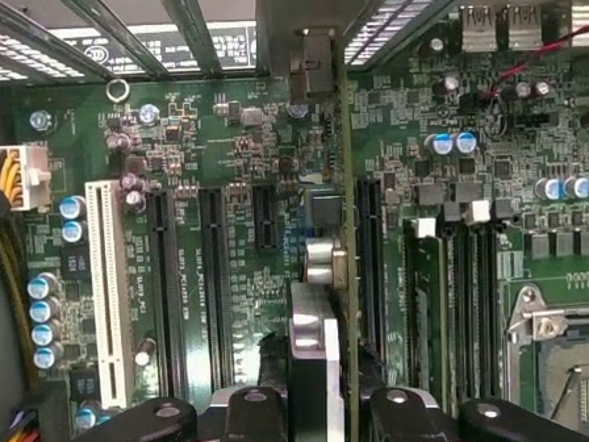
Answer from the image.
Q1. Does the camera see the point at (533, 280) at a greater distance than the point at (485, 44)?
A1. yes

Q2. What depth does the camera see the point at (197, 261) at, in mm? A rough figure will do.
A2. 207 millimeters

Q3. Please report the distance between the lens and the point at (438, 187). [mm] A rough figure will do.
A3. 207 millimeters

